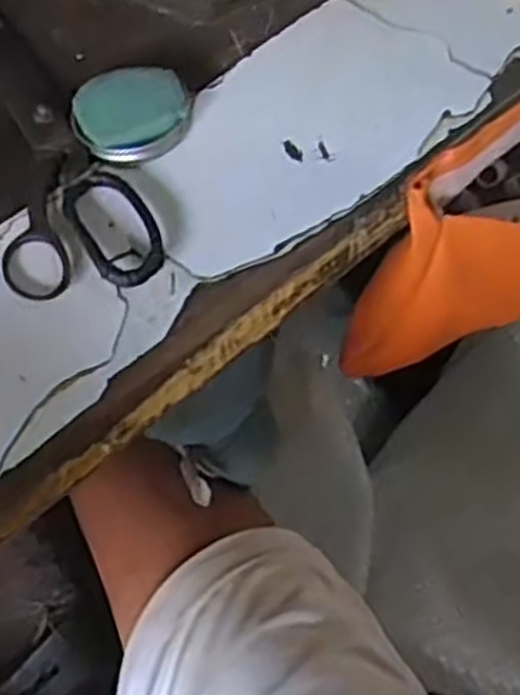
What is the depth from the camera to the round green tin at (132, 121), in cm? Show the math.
Edge pixels: (71, 115), (191, 115)
Real span parallel to the image plane ≈ 5.7 cm
Apparent span = 191 − 71 = 120 px
Focal length ≈ 880 px
Depth = focal length × real span ÷ apparent span = 880 × 5.7 ÷ 120 = 41.8 cm
